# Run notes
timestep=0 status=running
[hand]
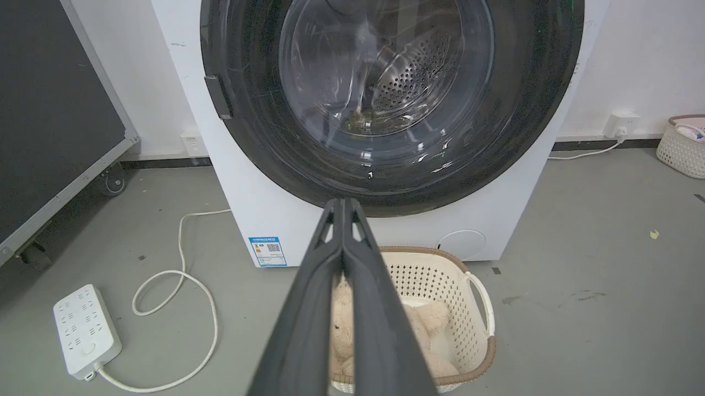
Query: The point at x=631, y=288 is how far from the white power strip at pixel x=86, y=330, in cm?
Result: 126.2
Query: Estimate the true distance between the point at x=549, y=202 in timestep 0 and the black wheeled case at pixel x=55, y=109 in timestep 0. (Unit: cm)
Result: 154.4
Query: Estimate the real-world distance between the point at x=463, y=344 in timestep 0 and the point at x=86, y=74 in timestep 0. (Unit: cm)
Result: 130.5
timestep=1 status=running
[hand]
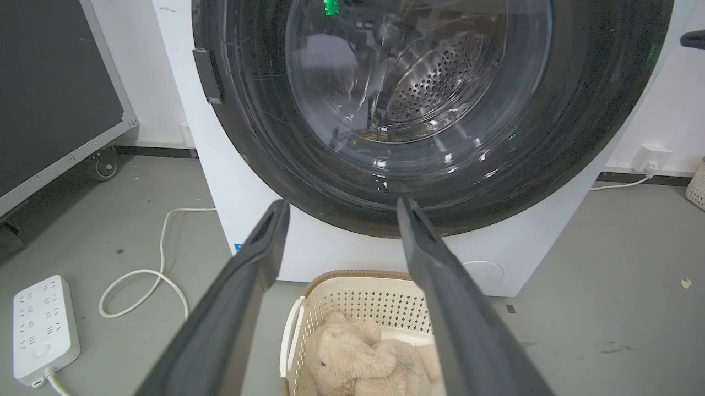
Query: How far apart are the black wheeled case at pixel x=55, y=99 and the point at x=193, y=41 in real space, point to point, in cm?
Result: 77.5
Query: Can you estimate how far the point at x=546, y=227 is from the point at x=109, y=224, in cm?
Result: 110.3
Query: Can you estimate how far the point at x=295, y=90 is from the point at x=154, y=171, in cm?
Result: 94.1
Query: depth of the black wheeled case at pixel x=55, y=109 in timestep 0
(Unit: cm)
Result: 74.9
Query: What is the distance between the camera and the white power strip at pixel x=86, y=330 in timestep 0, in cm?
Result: 57.1
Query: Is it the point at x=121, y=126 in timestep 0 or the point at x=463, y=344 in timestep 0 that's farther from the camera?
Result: point at x=121, y=126 in timestep 0
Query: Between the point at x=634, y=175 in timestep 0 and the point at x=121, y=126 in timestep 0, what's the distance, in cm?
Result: 189.3
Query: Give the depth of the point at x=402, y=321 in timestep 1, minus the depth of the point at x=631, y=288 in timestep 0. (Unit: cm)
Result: -8.5
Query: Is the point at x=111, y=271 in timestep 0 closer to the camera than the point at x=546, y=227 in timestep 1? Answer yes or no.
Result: no
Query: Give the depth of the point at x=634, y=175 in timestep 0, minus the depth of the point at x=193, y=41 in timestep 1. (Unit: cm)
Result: 60.1
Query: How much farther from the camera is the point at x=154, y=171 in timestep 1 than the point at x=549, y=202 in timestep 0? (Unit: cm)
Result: 16.6
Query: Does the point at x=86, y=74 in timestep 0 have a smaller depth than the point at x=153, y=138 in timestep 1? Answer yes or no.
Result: yes
